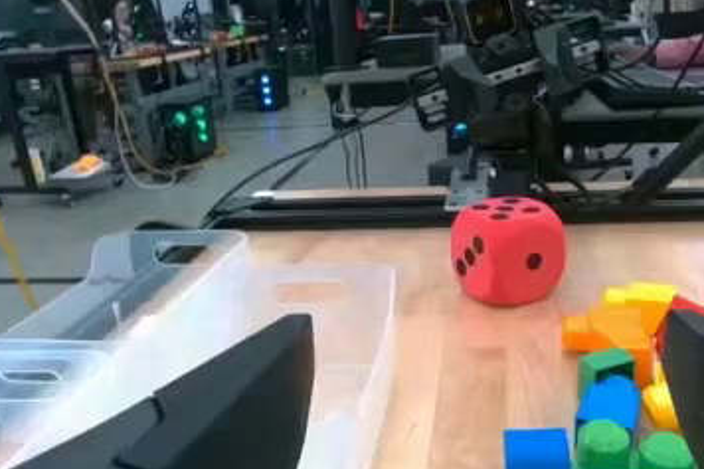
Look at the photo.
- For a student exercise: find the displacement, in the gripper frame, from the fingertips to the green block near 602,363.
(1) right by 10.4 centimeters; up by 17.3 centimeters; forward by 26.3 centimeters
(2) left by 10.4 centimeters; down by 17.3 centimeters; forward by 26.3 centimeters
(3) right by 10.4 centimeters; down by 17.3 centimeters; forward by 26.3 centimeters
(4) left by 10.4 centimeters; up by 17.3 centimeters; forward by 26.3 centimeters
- (3) right by 10.4 centimeters; down by 17.3 centimeters; forward by 26.3 centimeters
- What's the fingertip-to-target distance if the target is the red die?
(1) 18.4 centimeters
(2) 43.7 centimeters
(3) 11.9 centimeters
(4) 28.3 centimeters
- (2) 43.7 centimeters
